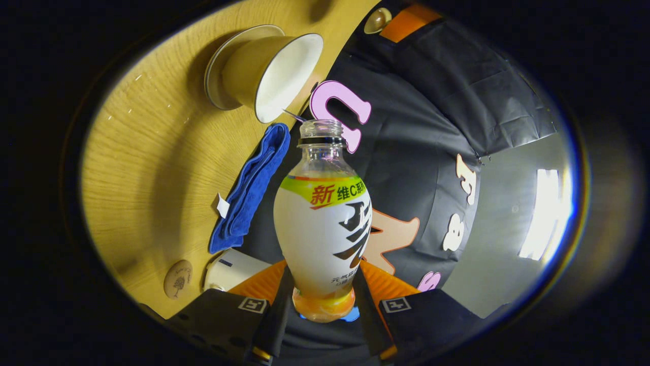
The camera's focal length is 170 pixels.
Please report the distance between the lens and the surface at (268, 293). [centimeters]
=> 7.5 centimeters
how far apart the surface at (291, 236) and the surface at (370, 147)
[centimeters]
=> 67.2 centimeters
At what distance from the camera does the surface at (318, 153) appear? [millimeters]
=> 85 millimeters
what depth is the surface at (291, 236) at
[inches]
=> 3.2 inches
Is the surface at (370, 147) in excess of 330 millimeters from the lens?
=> Yes
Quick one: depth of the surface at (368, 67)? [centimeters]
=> 66.6 centimeters
